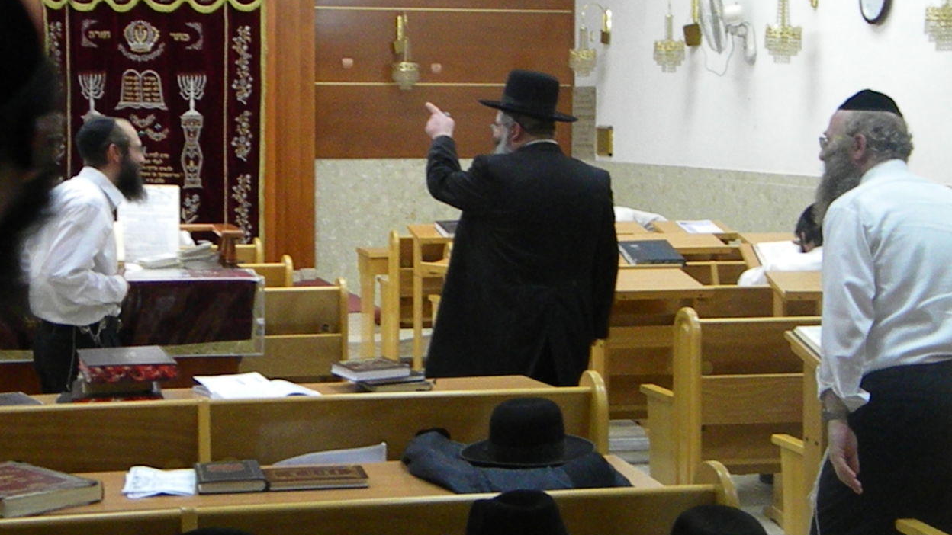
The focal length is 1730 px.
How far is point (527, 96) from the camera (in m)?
5.781
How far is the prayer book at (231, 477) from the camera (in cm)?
421.9
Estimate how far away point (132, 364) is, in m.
4.955
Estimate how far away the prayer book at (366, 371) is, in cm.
571.0
